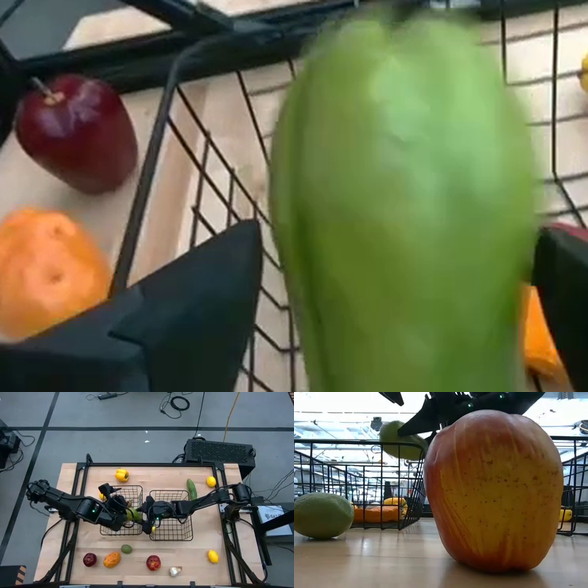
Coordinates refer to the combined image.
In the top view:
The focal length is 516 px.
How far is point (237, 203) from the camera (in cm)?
34.6
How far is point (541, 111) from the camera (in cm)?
36.1
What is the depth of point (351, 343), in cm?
9.4
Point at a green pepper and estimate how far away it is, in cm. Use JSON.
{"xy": [400, 199], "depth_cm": 8.8}
